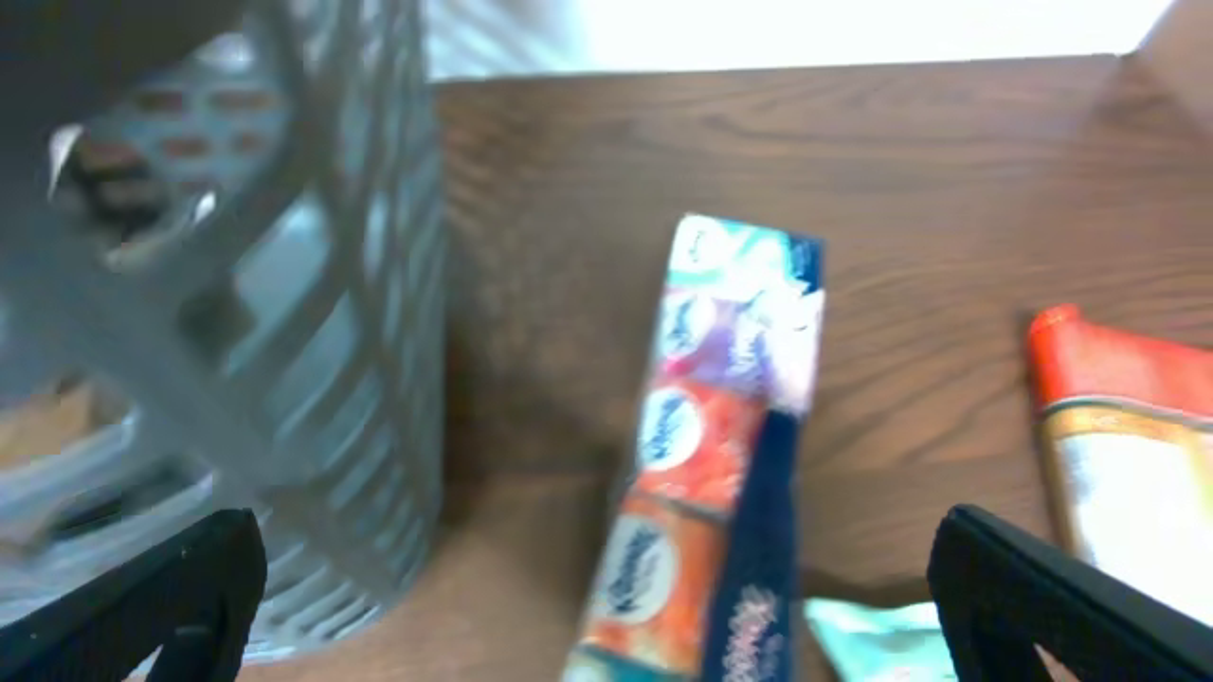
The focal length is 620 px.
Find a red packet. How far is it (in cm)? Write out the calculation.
Pixel: (702, 419)
Endpoints: (640, 429), (748, 458)
Size in pixels = sqrt((748 - 640)^2 + (458 - 429)^2) = 112 px
Actual size: about 4.2 cm
Depth = focal length * actual size / size in pixels = 620 * 4.2 / 112 = 23.2 cm
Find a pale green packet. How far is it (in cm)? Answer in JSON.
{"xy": [882, 643], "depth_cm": 22.2}
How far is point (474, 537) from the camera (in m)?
0.272
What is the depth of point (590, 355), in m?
0.332
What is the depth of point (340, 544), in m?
0.146
